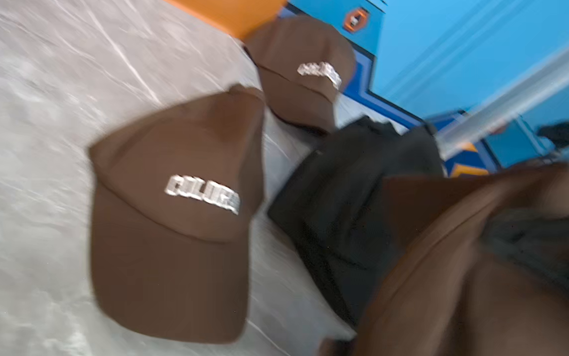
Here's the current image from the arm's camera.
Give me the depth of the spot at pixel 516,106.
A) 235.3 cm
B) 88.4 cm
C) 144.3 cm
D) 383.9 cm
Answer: B
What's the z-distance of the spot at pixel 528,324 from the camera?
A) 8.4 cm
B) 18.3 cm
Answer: B
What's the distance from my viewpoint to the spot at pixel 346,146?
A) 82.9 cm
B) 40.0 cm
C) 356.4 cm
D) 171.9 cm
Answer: B
